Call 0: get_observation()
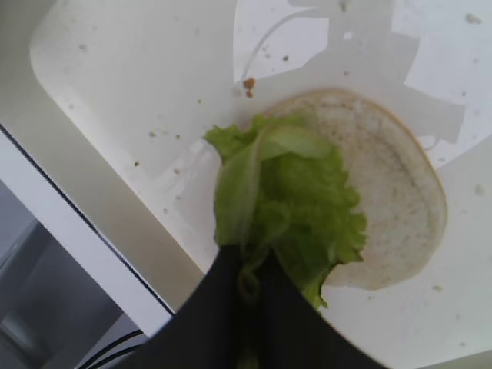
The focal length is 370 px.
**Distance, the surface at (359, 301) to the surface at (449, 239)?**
Around 2.0 in.

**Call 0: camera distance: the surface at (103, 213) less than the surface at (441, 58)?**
Nope.

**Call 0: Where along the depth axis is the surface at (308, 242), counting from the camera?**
Around 4.7 in.

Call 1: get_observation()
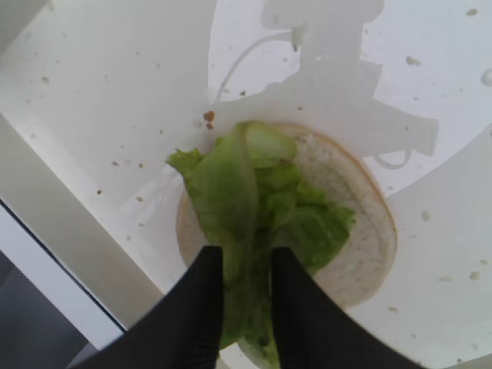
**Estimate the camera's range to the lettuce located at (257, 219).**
Around 5.0 in.

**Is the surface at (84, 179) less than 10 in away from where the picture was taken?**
Yep.

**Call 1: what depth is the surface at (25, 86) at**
Around 6.4 in.

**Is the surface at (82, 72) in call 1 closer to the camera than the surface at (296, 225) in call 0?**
Nope.

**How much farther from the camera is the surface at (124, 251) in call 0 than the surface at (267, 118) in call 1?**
0.9 in.

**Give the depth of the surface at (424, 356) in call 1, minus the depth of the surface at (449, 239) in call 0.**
1.0 in.

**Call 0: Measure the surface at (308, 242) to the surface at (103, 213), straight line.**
Around 3.9 in.

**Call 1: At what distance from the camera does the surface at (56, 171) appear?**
Around 7.0 in.

